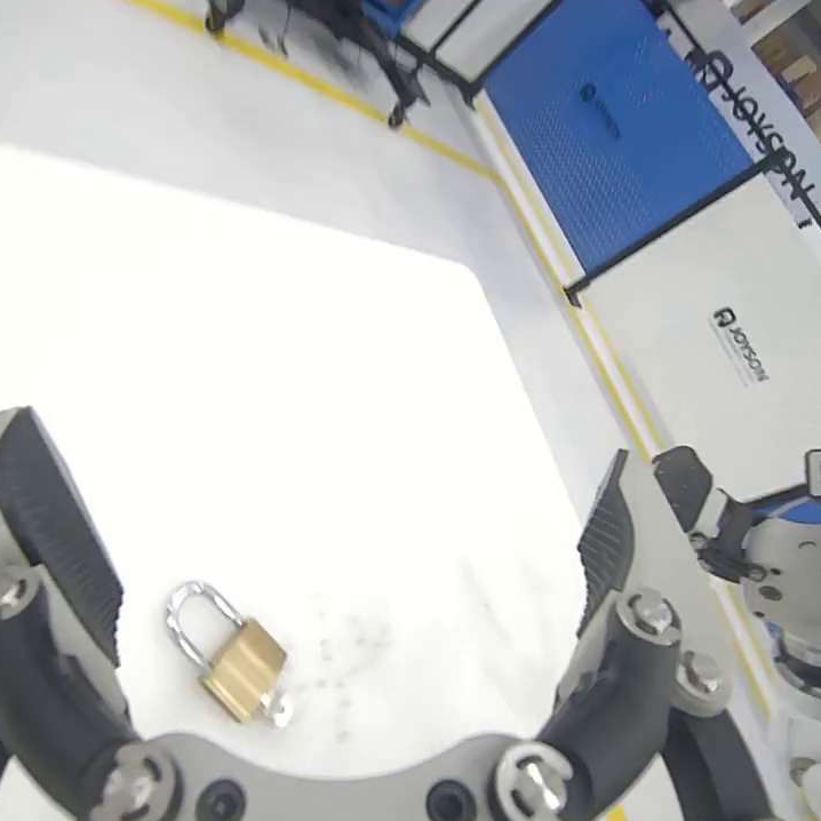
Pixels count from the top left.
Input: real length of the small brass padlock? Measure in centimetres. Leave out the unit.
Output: 9.9
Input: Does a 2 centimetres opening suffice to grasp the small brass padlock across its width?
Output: no
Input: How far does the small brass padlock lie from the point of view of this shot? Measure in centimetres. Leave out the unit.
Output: 29.8
